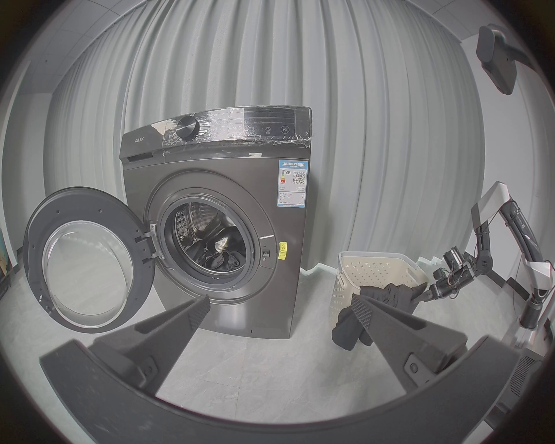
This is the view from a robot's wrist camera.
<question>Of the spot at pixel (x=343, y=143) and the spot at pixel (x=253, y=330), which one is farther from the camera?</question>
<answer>the spot at pixel (x=343, y=143)</answer>
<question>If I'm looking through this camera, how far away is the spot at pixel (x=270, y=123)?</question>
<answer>29.9 cm</answer>
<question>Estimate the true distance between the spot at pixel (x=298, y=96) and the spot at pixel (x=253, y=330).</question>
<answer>122.3 cm</answer>
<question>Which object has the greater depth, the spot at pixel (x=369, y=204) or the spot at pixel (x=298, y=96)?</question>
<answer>the spot at pixel (x=369, y=204)</answer>
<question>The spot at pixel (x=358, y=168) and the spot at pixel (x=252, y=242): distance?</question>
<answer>78.6 cm</answer>
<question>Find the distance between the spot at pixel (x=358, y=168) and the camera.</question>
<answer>81.5 cm</answer>
